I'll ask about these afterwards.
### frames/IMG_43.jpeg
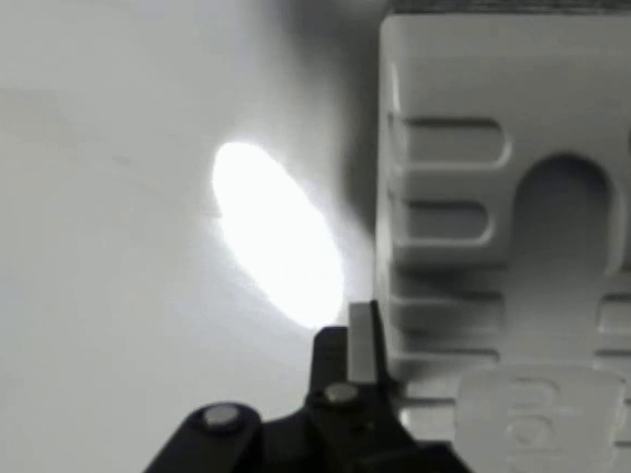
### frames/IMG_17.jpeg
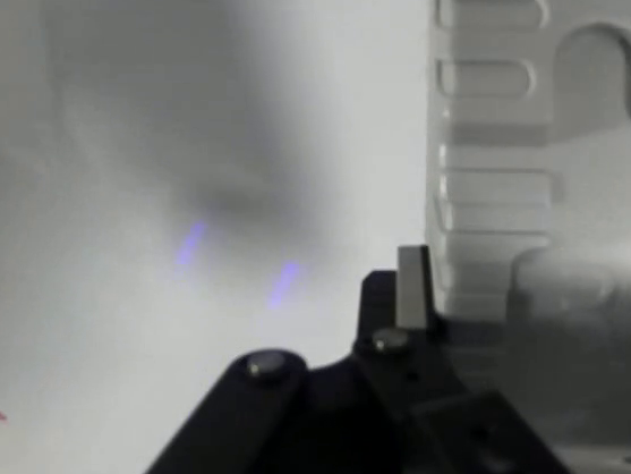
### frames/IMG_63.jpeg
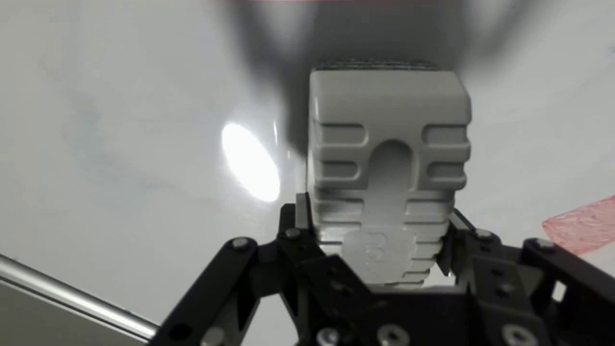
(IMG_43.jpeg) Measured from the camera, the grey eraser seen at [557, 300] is 13 cm away.
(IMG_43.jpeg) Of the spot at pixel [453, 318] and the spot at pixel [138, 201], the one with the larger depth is the spot at pixel [138, 201].
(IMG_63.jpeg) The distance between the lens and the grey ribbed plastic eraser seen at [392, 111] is 12 cm.
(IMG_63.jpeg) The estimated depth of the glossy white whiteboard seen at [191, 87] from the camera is 16 cm.
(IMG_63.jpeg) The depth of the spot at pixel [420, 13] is 14 cm.
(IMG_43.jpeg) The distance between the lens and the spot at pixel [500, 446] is 14 cm.
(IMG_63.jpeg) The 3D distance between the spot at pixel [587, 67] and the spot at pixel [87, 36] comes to 24 cm.
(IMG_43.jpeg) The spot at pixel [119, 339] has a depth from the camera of 21 cm.
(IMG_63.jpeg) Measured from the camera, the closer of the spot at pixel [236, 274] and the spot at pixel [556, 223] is the spot at pixel [236, 274].
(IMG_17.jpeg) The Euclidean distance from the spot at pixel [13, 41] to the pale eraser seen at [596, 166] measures 38 cm.
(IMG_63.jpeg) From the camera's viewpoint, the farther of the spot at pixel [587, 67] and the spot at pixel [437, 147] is the spot at pixel [587, 67].
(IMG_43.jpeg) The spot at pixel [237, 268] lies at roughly 19 cm from the camera.
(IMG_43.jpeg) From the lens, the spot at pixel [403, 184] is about 12 cm away.
